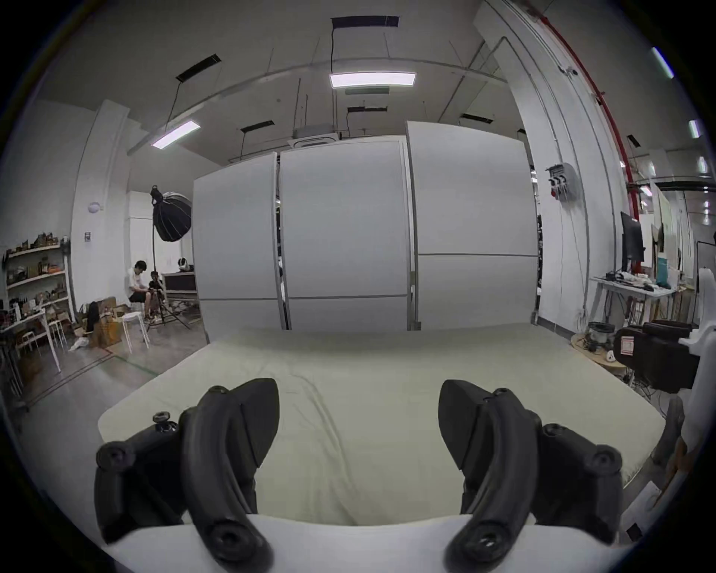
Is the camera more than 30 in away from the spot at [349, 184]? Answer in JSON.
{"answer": true}

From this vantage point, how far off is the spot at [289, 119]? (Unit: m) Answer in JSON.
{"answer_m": 4.922}

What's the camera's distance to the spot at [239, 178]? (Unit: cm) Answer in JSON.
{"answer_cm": 149.8}

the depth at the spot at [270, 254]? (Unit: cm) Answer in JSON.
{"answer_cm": 159.3}

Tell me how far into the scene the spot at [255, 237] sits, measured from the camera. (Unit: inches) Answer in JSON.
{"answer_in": 62.1}

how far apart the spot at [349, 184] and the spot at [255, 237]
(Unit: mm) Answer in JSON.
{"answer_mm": 870}

